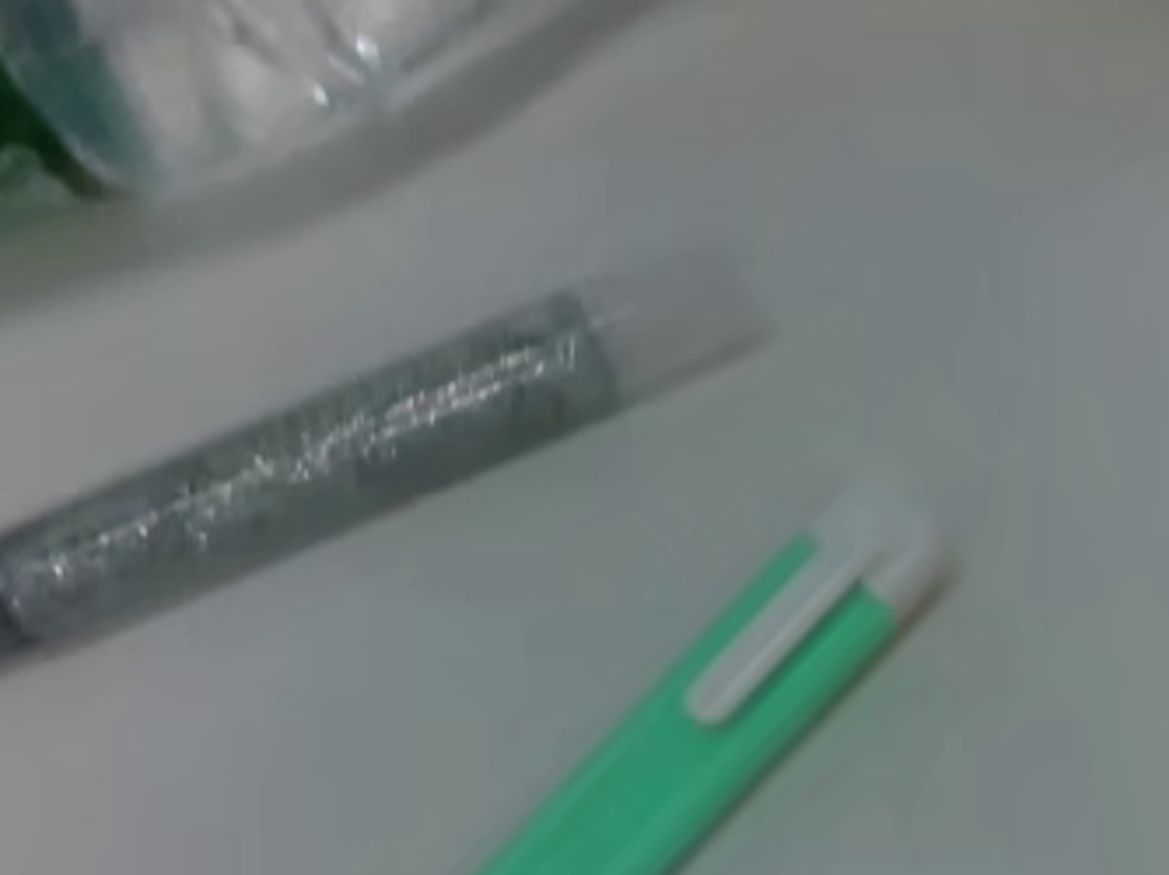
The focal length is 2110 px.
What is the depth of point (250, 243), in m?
0.28
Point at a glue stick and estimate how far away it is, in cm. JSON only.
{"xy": [267, 509], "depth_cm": 25.9}
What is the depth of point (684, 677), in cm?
24.6
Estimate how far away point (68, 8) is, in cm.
25.5
